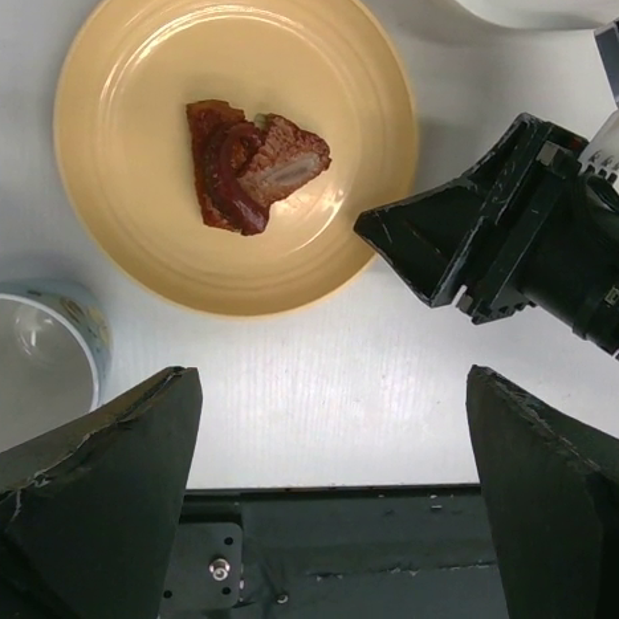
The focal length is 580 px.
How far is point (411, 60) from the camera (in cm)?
35.2
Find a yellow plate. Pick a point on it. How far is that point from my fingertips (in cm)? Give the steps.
Where the fingertips would meet: at (332, 380), depth ≈ 14.9 cm
Yellow plate: at (273, 48), depth ≈ 33.1 cm
Forward = object depth - fingertip depth = 33.1 - 14.9 = 18.2 cm
Right of the fingertips ≈ -3.6 cm
Down from the fingertips ≈ -16.9 cm
Total distance = √(forward² + right² + down²) = √(18.2² + (-3.6)² + (-16.9)²) = 25.1 cm
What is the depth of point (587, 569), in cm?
7.7
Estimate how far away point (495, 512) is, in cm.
12.3
